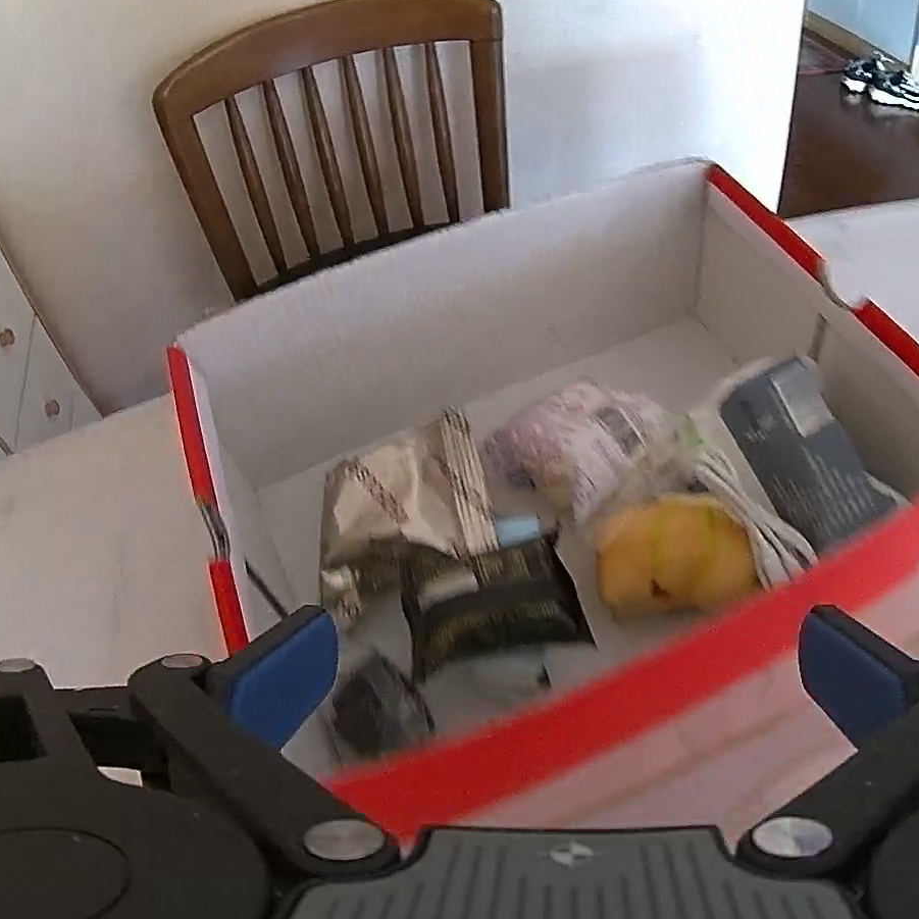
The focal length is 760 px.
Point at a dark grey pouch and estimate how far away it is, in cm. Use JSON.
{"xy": [803, 447], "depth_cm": 30.9}
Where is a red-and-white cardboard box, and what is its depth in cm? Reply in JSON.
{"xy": [680, 661], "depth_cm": 22.5}
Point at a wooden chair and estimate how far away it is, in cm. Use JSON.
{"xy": [377, 27], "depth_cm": 83.6}
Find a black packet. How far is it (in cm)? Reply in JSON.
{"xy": [492, 605], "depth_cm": 26.7}
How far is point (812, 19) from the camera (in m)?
2.571
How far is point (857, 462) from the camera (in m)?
0.294
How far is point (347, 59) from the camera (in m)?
0.858
